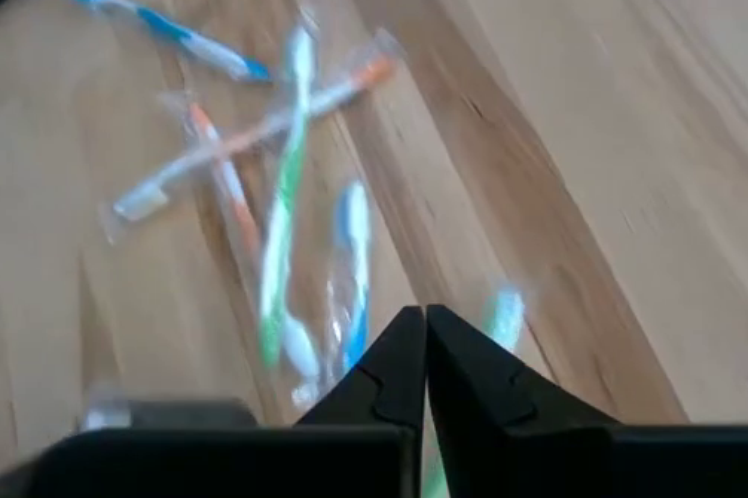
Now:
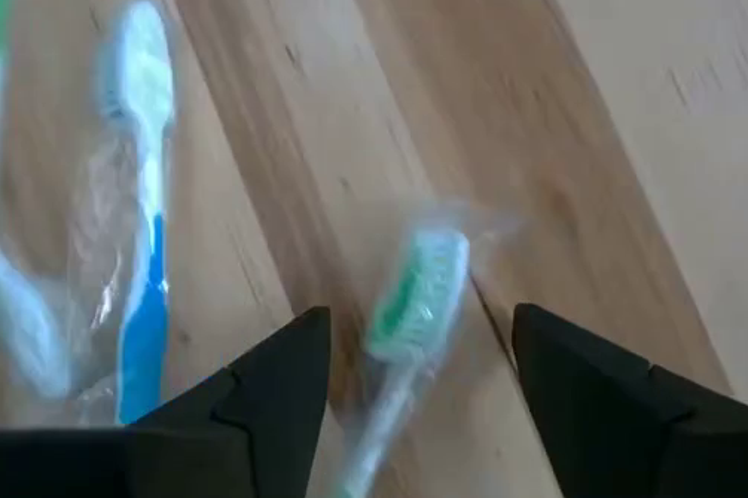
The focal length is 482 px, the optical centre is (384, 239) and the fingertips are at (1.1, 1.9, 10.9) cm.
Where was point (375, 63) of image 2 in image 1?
[472, 210]
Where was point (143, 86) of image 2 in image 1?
[358, 223]
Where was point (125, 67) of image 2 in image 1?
[350, 214]
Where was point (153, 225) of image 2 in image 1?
[366, 292]
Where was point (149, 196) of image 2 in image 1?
[363, 279]
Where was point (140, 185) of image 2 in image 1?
[358, 273]
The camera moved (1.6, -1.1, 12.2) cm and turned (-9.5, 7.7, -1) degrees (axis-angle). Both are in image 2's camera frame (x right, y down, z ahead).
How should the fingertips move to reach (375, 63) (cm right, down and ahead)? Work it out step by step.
Match in image 1: (472, 210)
Lens distortion: small
Corrected for the turn = (472, 210) rotated by (9.5, -7.7, 1) degrees = (409, 130)
Shift in y = 130 - 63 = 67 px
Pixels from centre = 130 - 239 = -109 px
Depth = (focal length · move down - pixels from centre · move ahead) / shift = (482 · (-1.1) - (-109) · 12.2) / 67 = (-530.2 - (-1329.8)) / 67 = 799.6 / 67 = 11.9 cm
Right of the camera = (x - centre x) · depth / focal length = (375 - 384) · 11.9 / 482 = -0.2 cm
Down from the camera = (y - centre y) · depth / focal length = (63 - 239) · 11.9 / 482 = -4.3 cm
Offset = (right, down, depth) - fingertips = (-0.2, -4.3, 11.9) - (1.1, 1.9, 10.9) = (-1.3, -6.2, 1.0) cm
Would closing now pinch that exact spot? no
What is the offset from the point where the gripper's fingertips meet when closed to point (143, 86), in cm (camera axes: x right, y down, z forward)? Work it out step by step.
Match in image 1: (358, 223)
Lens distortion: small
Corrected for the turn = (358, 223) rotated by (9.5, -7.7, 1) degrees = (292, 140)
Shift in x = 292 - 143 = 149 px
Pixels from centre = 292 - 384 = -92 px
Depth = (focal length · move right - pixels from centre · move ahead) / shift = (482 · 1.6 - (-92) · 12.2) / 149 = (771.2 - (-1122.4)) / 149 = 1893.6 / 149 = 12.7 cm
Right of the camera = (x - centre x) · depth / focal length = (143 - 384) · 12.7 / 482 = -6.3 cm
Down from the camera = (y - centre y) · depth / focal length = (86 - 239) · 12.7 / 482 = -4.0 cm
Offset = (right, down, depth) - fingertips = (-6.3, -4.0, 12.7) - (1.1, 1.9, 10.9) = (-7.4, -5.9, 1.8) cm
Would closing now pinch that exact spot? no
